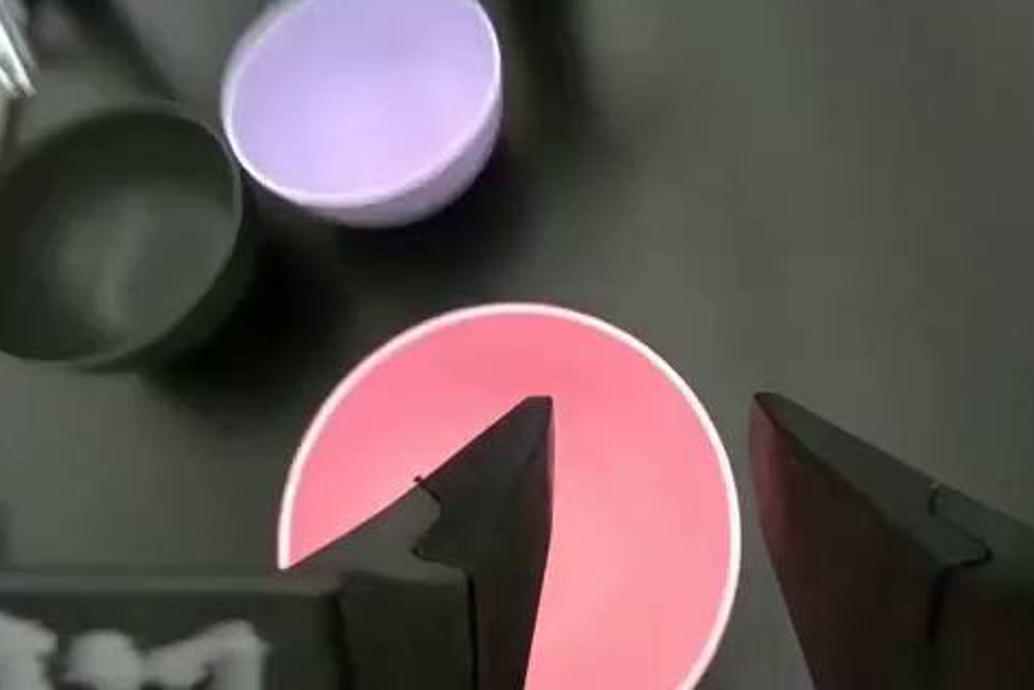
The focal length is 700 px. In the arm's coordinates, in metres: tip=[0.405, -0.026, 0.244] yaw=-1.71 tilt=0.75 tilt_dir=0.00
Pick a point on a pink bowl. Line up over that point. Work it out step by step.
Pink bowl: pixel (649, 537)
Spot straight below the gripper: (667, 525)
Error right in the image ≈ -0.009 m
Error up in the image ≈ -0.003 m
Image right, in the arm's axes = (cos(yaw), sin(yaw)) = (cos(-1.71), sin(-1.71)) = (-0.139, -0.990)
Image up, in the arm's axes = (-sin(yaw), cos(yaw)) = (0.990, -0.139)
Move = error right × image right + error up × image up = -0.009 × (-0.139, -0.990) + (-0.003) × (0.990, -0.139) = (-0.002, 0.009) m
New position = tip + move = (0.405, -0.026) + (-0.002, 0.009) = (0.403, -0.017) m
Distance to move = √((-0.002)² + 0.009²) = 0.009 m
Already lined up (within 0.02 m)? 0.009 < 0.02, so yes
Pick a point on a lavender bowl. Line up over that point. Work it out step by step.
Lavender bowl: pixel (365, 72)
Spot straight below the gripper: (667, 525)
Error right in the image ≈ -0.164 m
Error up in the image ≈ 0.255 m
Image right, in the arm's axes = (cos(yaw), sin(yaw)) = (cos(-1.71), sin(-1.71)) = (-0.139, -0.990)
Image up, in the arm's axes = (-sin(yaw), cos(yaw)) = (0.990, -0.139)
Move = error right × image right + error up × image up = -0.164 × (-0.139, -0.990) + 0.255 × (0.990, -0.139) = (0.275, 0.127) m
New position = tip + move = (0.405, -0.026) + (0.275, 0.127) = (0.680, 0.101) m
Distance to move = √(0.275² + 0.127²) = 0.303 m
Already lined up (within 0.02 m)? 0.303 ≥ 0.02, so no
